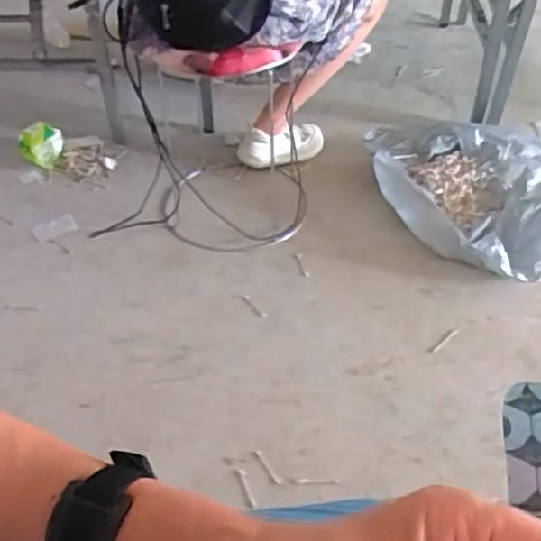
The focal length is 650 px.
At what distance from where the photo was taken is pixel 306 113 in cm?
185.8

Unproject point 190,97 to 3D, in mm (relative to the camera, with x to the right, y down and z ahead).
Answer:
(-224, -483, 1855)

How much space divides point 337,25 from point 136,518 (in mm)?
1253

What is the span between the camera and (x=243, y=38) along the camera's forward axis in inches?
46.86

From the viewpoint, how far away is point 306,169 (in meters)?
1.666

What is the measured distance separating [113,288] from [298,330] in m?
0.414

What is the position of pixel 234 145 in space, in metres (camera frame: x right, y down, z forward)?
(-0.095, -0.332, 1.759)

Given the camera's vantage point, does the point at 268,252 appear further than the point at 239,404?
Yes

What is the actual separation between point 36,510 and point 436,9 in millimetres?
2539

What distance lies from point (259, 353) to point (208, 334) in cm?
12.2

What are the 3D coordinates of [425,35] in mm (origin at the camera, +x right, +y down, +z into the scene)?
(505, -764, 2170)

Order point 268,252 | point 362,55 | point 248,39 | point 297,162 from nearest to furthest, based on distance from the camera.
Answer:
point 248,39, point 268,252, point 297,162, point 362,55

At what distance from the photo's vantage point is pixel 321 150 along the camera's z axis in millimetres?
1711

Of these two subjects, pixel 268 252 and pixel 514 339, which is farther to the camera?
pixel 268 252

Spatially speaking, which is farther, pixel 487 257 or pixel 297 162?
pixel 297 162

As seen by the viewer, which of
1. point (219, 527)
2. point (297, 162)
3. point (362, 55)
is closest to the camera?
point (219, 527)

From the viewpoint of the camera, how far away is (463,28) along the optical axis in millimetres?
2209

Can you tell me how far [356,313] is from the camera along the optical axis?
4.449 ft

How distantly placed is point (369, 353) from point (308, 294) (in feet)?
0.630

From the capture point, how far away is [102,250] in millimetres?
1466

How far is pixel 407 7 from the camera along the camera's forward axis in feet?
7.671

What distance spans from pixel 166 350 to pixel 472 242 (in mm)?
662

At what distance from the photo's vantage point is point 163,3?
1122 mm
